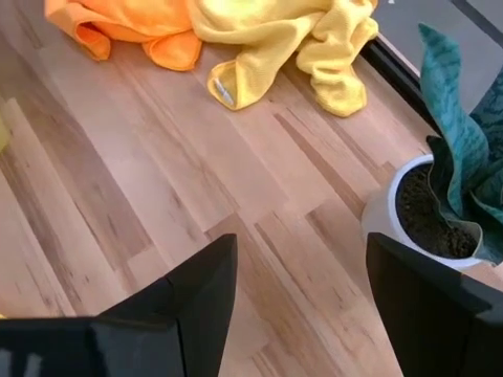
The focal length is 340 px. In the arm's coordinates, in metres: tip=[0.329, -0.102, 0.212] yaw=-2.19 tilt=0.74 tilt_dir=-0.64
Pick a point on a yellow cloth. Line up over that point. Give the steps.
Yellow cloth: pixel (324, 27)
Spot straight below the gripper: (279, 298)
Error right in the picture ≈ 0.046 m
Error up in the picture ≈ 0.277 m
Picture right, in the arm's axes = (cos(yaw), sin(yaw)) = (cos(-2.19), sin(-2.19)) = (-0.580, -0.814)
Picture up, in the arm's axes = (-sin(yaw), cos(yaw)) = (0.814, -0.580)
Move = error right × picture right + error up × picture up = 0.046 × (-0.580, -0.814) + 0.277 × (0.814, -0.580) = (0.199, -0.198) m
Target = tip + move = (0.329, -0.102) + (0.199, -0.198) = (0.528, -0.300) m
Length of the move = √(0.199² + (-0.198)²) = 0.281 m
Already lined up (within 0.02 m)? 0.281 ≥ 0.02, so no
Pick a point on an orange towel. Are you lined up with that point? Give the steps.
Orange towel: pixel (149, 22)
Spot straight below the gripper: (279, 298)
Error right in the picture ≈ -0.155 m
Error up in the picture ≈ 0.304 m
Picture right, in the arm's axes = (cos(yaw), sin(yaw)) = (cos(-2.19), sin(-2.19)) = (-0.580, -0.814)
Picture up, in the arm's axes = (-sin(yaw), cos(yaw)) = (0.814, -0.580)
Move = error right × picture right + error up × picture up = -0.155 × (-0.580, -0.814) + 0.304 × (0.814, -0.580) = (0.337, -0.050) m
Target = tip + move = (0.329, -0.102) + (0.337, -0.050) = (0.666, -0.152) m
Length of the move = √(0.337² + (-0.050)²) = 0.341 m
Lined up (within 0.02 m)? 0.341 ≥ 0.02, so no
